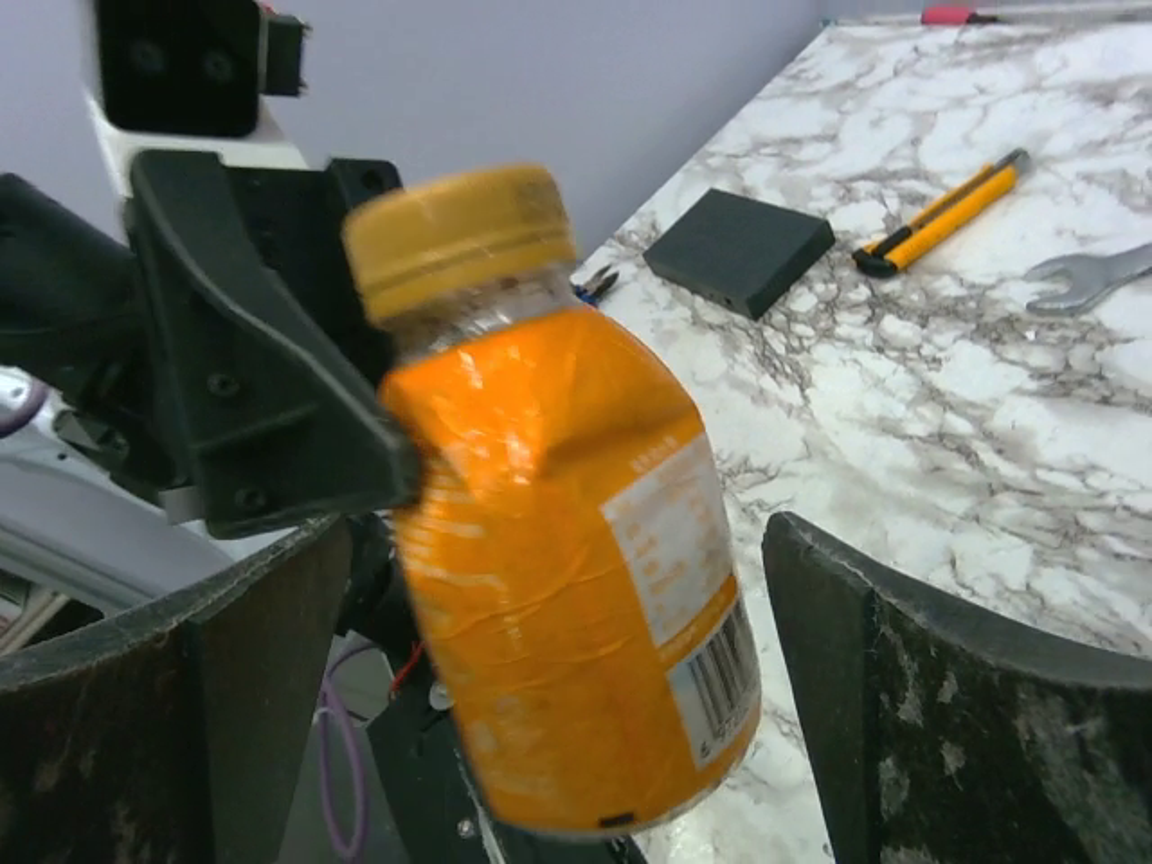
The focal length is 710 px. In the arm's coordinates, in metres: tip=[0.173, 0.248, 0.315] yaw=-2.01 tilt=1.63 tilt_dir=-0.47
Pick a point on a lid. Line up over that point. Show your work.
Lid: pixel (458, 233)
Spot straight below the gripper: (554, 529)
Gap right in the picture ≈ 0.014 m, ignoring height (the point only appears left of the landing spot because of the viewpoint)
Gap up in the picture ≈ 0.026 m
Picture right, in the arm's axes = (cos(yaw), sin(yaw)) = (cos(-2.01), sin(-2.01)) = (-0.425, -0.905)
Picture up, in the arm's axes = (-sin(yaw), cos(yaw)) = (0.905, -0.425)
Move = gap right × picture right + gap up × picture up = 0.014 × (-0.425, -0.905) + 0.026 × (0.905, -0.425) = (0.018, -0.024) m
Goal = tip + move = (0.173, 0.248) + (0.018, -0.024) = (0.191, 0.224) m
Distance to move = √(0.018² + (-0.024)²) = 0.030 m
Lined up already (within 0.02 m)? 0.030 ≥ 0.02, so no
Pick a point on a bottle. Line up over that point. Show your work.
Bottle: pixel (562, 544)
Spot straight below the gripper: (554, 529)
Gap right in the picture ≈ 0.011 m
Gap up in the picture ≈ -0.017 m
Picture right, in the arm's axes = (cos(yaw), sin(yaw)) = (cos(-2.01), sin(-2.01)) = (-0.425, -0.905)
Picture up, in the arm's axes = (-sin(yaw), cos(yaw)) = (0.905, -0.425)
Move = gap right × picture right + gap up × picture up = 0.011 × (-0.425, -0.905) + (-0.017) × (0.905, -0.425) = (-0.020, -0.003) m
Goal = tip + move = (0.173, 0.248) + (-0.020, -0.003) = (0.153, 0.245) m
Distance to move = √((-0.020)² + (-0.003)²) = 0.02022 m
Lined up already (within 0.02 m)? 0.02022 ≥ 0.02, so no
